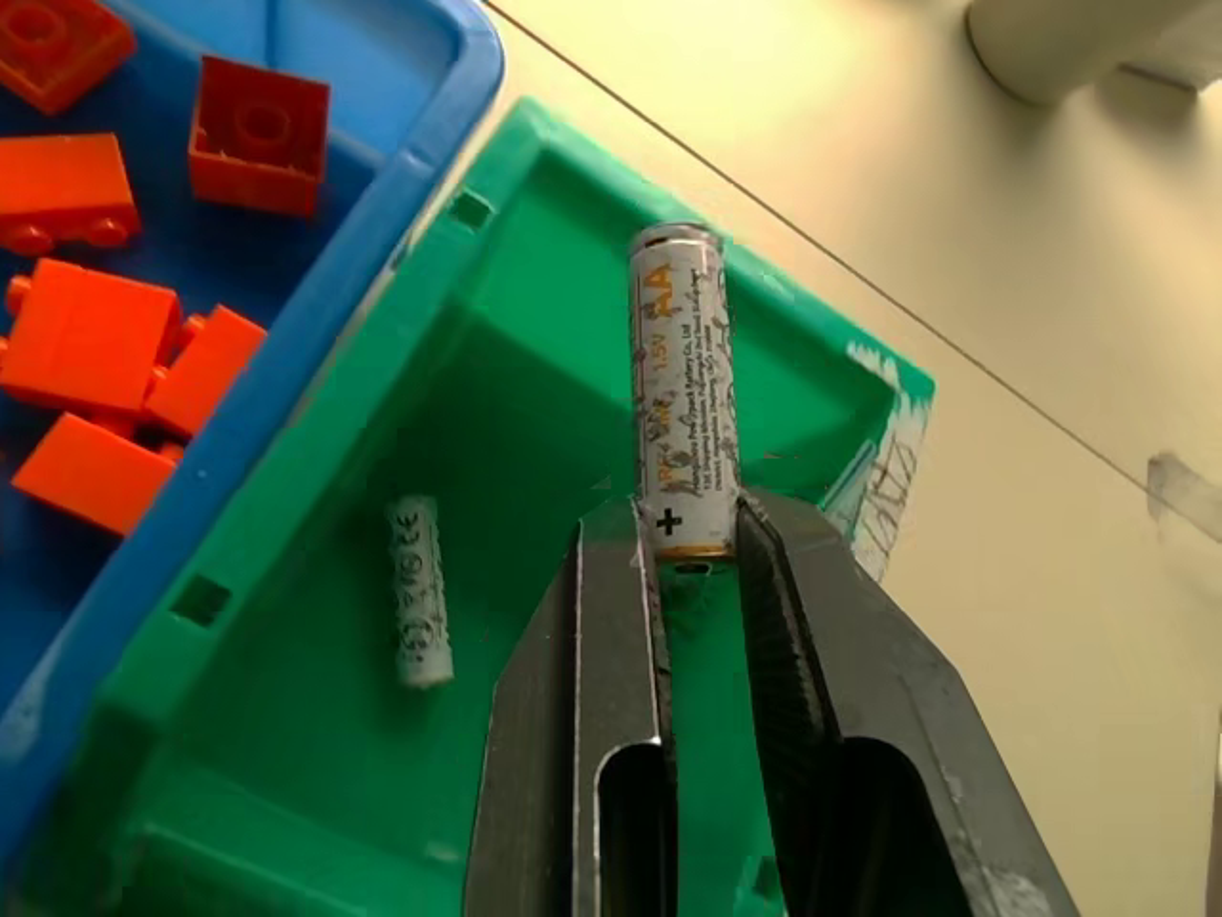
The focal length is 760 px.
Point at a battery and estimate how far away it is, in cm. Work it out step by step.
Location: (690, 482)
Endpoints: (632, 394), (732, 390)
Apparent span = √((732 − 632)² + (394 − 390)²) = 100 px
Real span ≈ 1.4 cm
Depth = focal length × real span / apparent span = 760 × 1.4 / 100 = 10.6 cm
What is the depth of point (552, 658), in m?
0.067
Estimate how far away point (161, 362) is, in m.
0.172
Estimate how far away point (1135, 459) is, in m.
0.353
